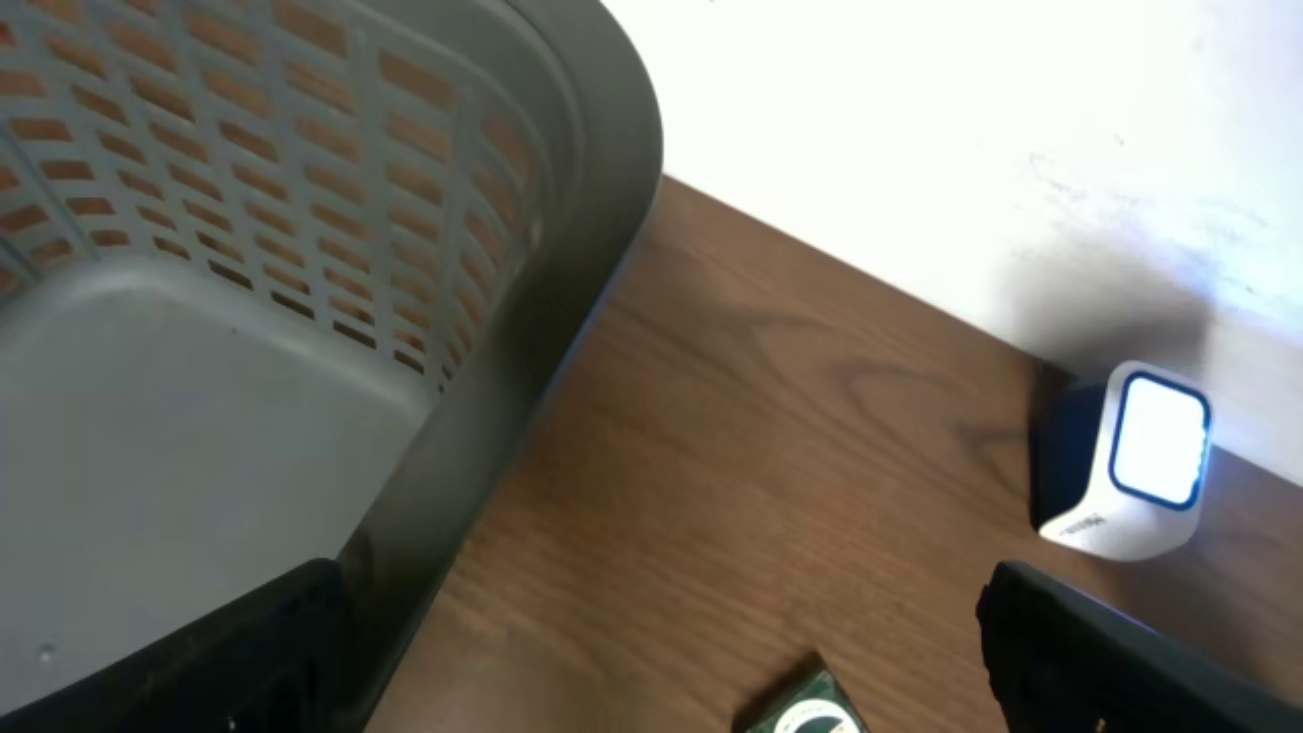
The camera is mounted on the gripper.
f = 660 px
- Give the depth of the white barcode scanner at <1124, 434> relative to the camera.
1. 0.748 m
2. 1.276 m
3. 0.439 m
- 3. 0.439 m
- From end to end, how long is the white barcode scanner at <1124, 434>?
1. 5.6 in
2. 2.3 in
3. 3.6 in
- 1. 5.6 in
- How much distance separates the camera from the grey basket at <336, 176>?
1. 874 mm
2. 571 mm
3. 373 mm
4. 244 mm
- 4. 244 mm
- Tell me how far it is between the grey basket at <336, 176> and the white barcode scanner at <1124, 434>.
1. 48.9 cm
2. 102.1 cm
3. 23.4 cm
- 1. 48.9 cm
